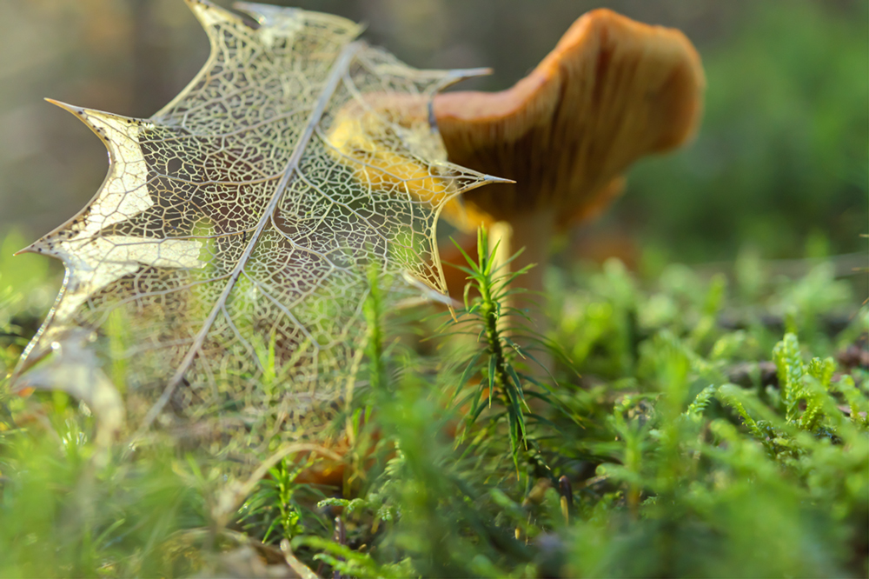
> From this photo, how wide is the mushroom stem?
0.8 cm
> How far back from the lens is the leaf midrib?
6.5 cm
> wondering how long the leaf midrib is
5.1 cm
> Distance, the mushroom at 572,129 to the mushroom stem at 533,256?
2.2 cm
